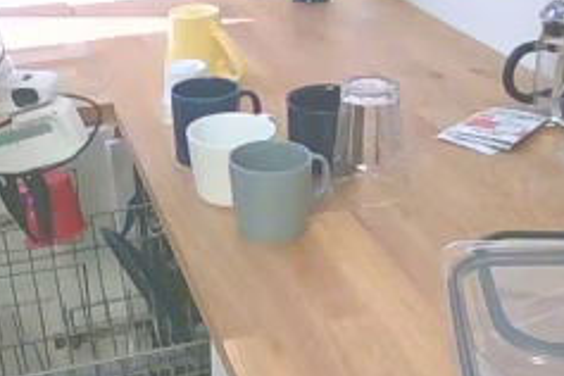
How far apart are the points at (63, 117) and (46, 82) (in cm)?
4.8
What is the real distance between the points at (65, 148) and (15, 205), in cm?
11.0
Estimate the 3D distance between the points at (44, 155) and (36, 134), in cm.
2.8
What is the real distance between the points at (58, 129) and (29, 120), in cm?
3.7
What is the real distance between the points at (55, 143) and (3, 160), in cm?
7.2
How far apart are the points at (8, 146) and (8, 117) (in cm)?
3.8
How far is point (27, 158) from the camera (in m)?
1.141
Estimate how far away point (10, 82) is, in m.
1.111
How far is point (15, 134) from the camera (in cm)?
113.6
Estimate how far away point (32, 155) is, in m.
1.139
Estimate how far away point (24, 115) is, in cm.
111.2
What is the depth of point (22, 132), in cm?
113.3
